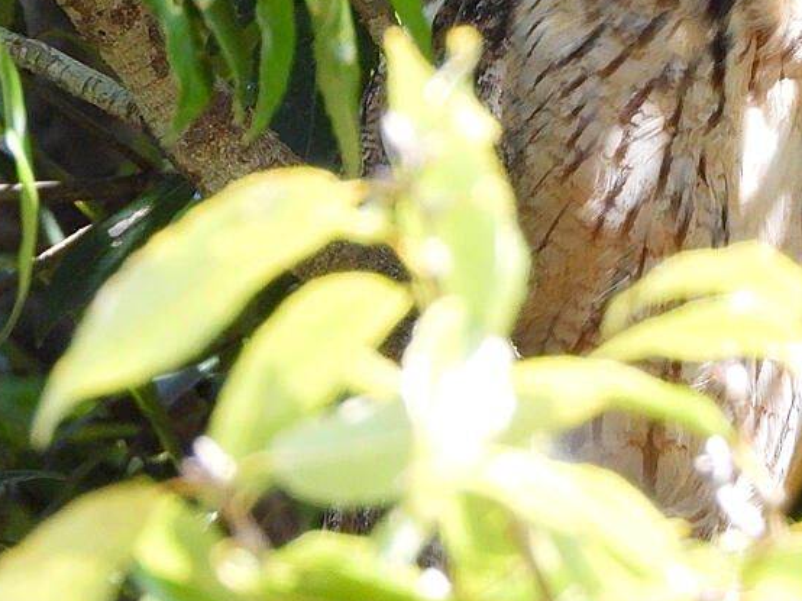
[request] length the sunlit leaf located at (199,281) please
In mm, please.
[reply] Estimated 105 millimeters.
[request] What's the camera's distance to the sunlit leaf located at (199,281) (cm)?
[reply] Its depth is about 74.6 centimeters.
